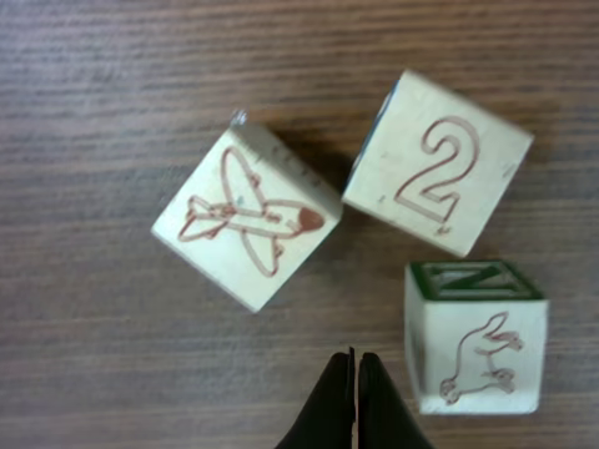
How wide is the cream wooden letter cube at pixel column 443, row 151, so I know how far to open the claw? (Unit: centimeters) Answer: ~3.0 cm
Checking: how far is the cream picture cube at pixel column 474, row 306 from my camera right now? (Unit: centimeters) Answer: ~9.2 cm
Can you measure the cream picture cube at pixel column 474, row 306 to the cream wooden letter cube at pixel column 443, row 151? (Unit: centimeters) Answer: ~3.6 cm
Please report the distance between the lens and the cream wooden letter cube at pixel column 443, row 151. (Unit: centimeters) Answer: ~8.3 cm
